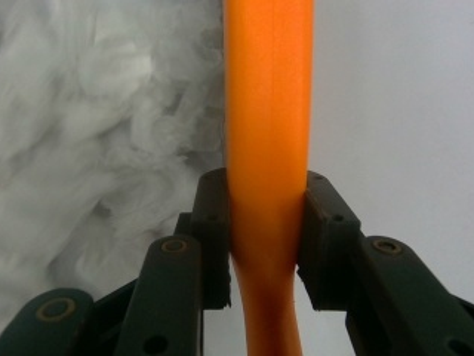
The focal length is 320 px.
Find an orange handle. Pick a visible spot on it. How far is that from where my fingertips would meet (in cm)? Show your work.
Where the fingertips would meet: pixel (257, 196), depth ≈ 11.2 cm
Orange handle: pixel (268, 33), depth ≈ 7.7 cm
Ahead = object depth - fingertip depth = 7.7 - 11.2 = -3.5 cm
Right of the fingertips ≈ 0.0 cm
Down from the fingertips ≈ -4.1 cm
Straight-line distance = sqrt(ahead^2 + right^2 + down^2) = sqrt((-3.5)^2 + 0.0^2 + (-4.1)^2) = 5.4 cm
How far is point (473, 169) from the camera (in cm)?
18.0
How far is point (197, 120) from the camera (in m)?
0.148
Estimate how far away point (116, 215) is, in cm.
15.2
